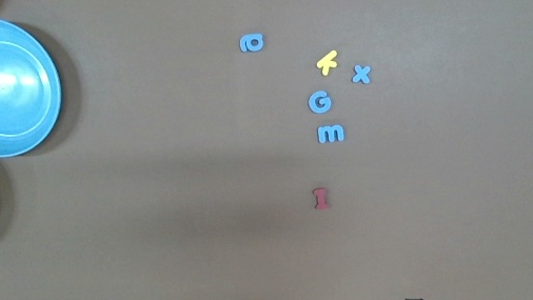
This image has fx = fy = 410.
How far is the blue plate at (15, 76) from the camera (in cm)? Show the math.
True size ≈ 18.5 cm
Edges: (16, 26), (16, 155)
Size in pixels = 155 - 26 = 129 px
Distance = focal length · true size / size in pixels = 410 · 18.5 / 129 = 58.8 cm
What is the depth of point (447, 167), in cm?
61.1
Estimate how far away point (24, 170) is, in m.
0.63
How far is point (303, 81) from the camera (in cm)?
59.5
